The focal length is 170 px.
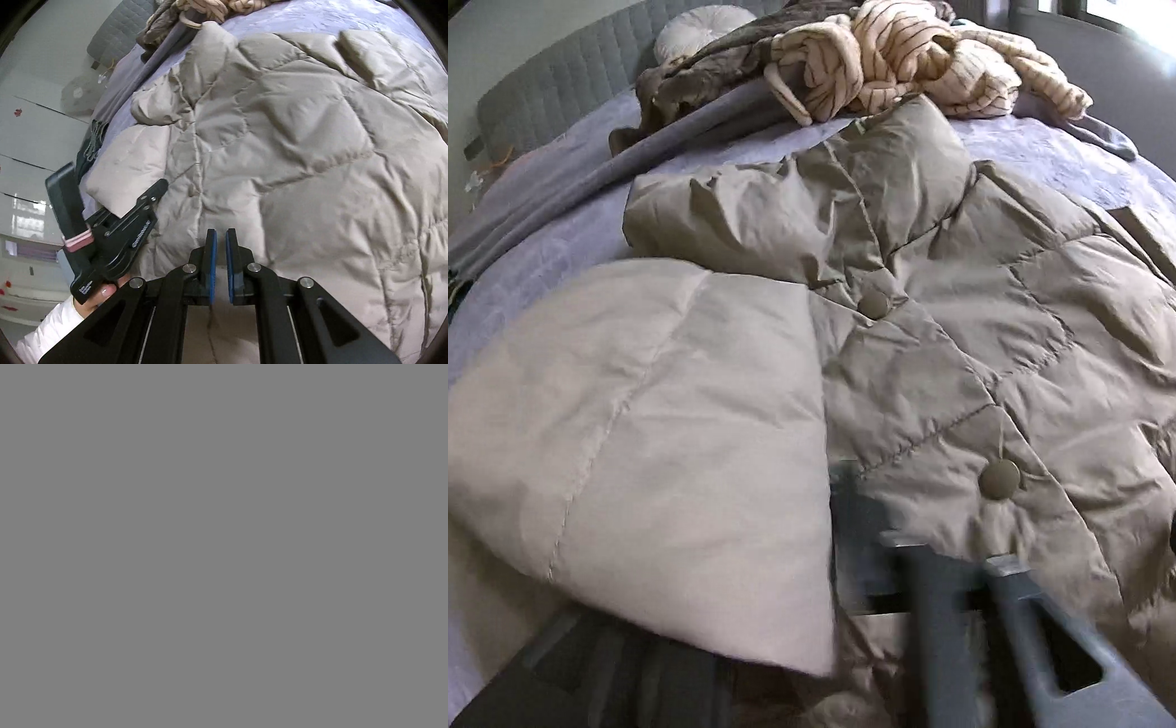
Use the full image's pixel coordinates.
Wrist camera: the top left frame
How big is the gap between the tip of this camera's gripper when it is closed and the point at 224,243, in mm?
6

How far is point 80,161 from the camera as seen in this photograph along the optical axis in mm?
653

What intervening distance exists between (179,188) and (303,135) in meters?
0.13

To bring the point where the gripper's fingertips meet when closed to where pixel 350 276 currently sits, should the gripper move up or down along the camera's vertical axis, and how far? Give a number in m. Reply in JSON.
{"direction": "down", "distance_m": 0.020}

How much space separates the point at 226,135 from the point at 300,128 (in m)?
0.07

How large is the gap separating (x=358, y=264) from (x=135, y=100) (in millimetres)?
335

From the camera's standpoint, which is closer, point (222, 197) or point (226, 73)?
point (222, 197)

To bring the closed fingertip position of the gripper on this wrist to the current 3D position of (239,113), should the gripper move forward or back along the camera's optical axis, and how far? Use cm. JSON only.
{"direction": "forward", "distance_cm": 3.0}

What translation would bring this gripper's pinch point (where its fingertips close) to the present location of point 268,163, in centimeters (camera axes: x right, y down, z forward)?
(3.6, -5.7, 0.1)

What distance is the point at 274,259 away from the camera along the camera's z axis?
0.339ft

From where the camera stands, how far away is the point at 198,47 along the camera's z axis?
6.83 inches

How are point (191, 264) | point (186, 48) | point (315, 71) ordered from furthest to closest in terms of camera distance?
1. point (186, 48)
2. point (315, 71)
3. point (191, 264)

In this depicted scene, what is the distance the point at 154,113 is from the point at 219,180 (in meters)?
0.15

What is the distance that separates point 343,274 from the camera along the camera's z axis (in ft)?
0.26

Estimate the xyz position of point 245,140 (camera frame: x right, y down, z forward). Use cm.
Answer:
(2.2, -4.5, 15.0)

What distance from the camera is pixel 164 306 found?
5.1cm

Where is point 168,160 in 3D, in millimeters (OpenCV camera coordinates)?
(-61, -35, 195)

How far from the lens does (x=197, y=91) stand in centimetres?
20.3

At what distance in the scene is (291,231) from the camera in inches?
4.08

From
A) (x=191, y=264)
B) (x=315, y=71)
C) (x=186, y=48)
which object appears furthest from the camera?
(x=186, y=48)

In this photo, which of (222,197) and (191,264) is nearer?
(191,264)

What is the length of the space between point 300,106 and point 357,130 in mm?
51

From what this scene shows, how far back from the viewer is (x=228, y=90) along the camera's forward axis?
176 mm

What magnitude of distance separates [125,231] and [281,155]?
0.459ft

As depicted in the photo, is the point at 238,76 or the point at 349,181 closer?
the point at 349,181

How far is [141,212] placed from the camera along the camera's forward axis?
14.5cm

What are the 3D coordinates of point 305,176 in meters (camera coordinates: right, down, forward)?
(0.059, -0.010, 0.109)
